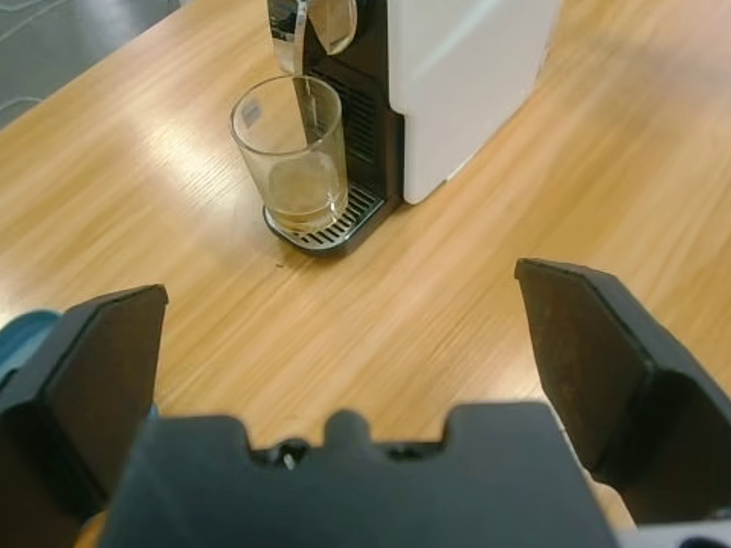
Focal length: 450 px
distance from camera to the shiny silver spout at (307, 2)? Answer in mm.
About 240 millimetres
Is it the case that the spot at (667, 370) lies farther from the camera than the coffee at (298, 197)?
No
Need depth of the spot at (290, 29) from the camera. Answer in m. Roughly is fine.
About 0.25 metres
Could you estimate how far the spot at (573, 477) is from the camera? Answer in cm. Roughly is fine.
About 5 centimetres
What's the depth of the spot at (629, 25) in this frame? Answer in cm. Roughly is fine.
About 50 centimetres
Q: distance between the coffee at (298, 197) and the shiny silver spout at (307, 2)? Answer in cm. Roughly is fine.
About 11 centimetres
